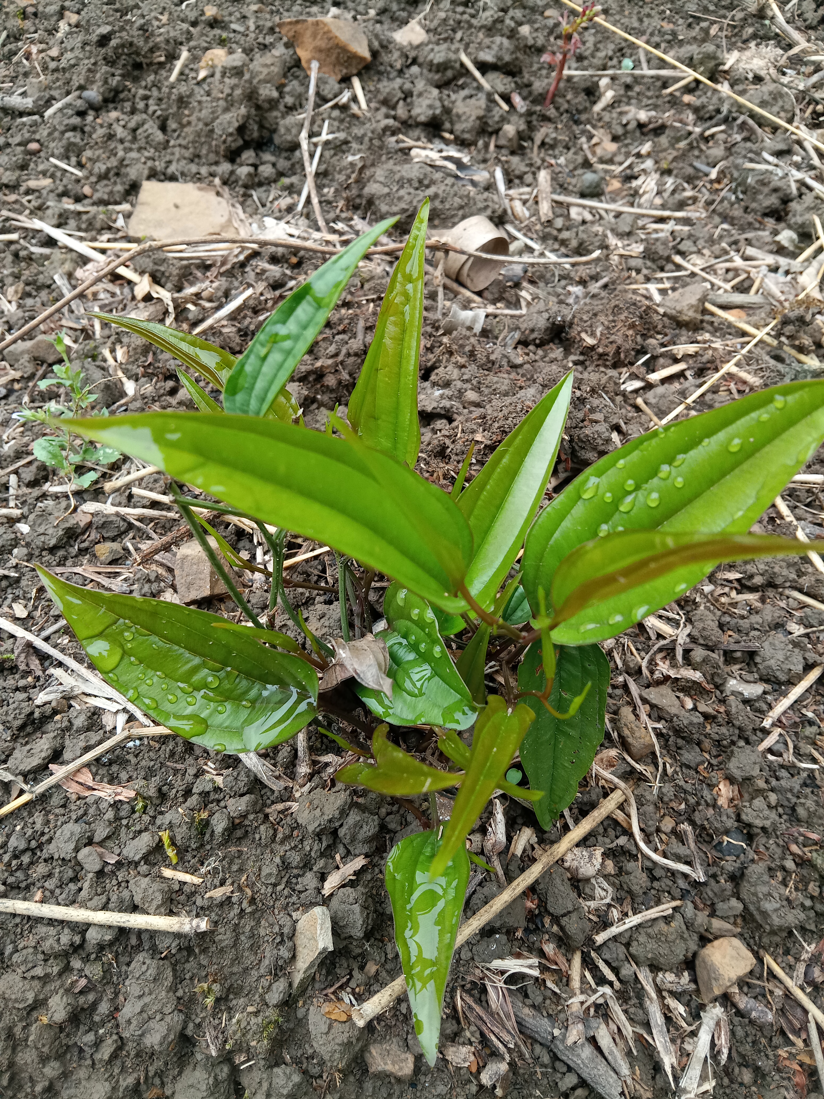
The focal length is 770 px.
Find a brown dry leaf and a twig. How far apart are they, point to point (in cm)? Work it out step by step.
Brown dry leaf: pixel (91, 786), depth: about 26.4 cm
Twig: pixel (499, 902), depth: about 24.0 cm
Difference in the image plane: about 13.9 cm
Depth difference = 26.4 - 24.0 = 2.4 cm
Straight-line distance = sqrt(difference in the image plane^2 + depth difference^2) = sqrt(13.9^2 + 2.4^2) = 14.1 cm
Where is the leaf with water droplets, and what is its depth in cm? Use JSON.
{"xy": [189, 668], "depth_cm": 22.0}
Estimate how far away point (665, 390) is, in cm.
34.6
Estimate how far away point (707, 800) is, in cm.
26.8
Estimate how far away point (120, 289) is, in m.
0.380
